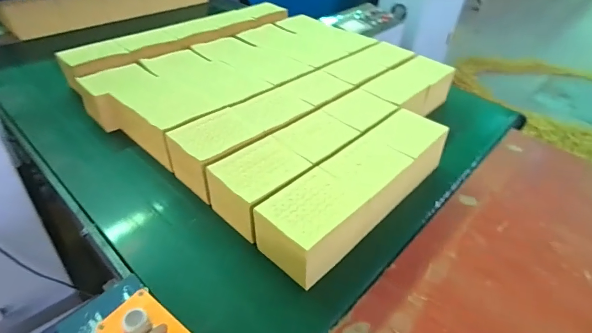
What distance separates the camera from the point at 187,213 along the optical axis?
2.403 feet

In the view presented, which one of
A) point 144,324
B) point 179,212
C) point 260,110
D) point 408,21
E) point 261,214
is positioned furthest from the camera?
point 408,21

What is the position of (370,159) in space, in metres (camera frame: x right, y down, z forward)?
(0.142, -0.015, 0.723)

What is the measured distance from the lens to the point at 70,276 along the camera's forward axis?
100.2cm

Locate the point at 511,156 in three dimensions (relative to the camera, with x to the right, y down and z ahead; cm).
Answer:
(53.5, -2.8, 94.6)

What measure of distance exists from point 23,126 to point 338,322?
84.1cm

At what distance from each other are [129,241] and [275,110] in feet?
1.29

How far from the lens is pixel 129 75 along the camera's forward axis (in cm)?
89.6

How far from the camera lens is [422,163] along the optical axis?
79.2 centimetres

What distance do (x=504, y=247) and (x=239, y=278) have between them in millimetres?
499

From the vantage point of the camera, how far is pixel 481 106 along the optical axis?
115.2cm

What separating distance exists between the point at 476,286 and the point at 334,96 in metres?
0.49

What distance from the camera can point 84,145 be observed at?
0.87m

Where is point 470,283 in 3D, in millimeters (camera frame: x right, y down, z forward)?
(297, 197, 662)

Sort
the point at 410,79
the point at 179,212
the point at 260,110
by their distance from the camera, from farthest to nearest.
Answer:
1. the point at 410,79
2. the point at 260,110
3. the point at 179,212

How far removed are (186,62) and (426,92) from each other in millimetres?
646

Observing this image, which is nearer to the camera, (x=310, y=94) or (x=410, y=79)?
(x=310, y=94)

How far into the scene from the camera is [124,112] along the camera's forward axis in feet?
2.66

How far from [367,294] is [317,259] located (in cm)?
11.5

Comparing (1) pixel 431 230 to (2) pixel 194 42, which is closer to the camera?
(1) pixel 431 230

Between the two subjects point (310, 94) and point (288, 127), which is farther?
point (310, 94)

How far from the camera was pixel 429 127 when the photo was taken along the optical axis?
0.83 meters

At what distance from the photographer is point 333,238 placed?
608mm
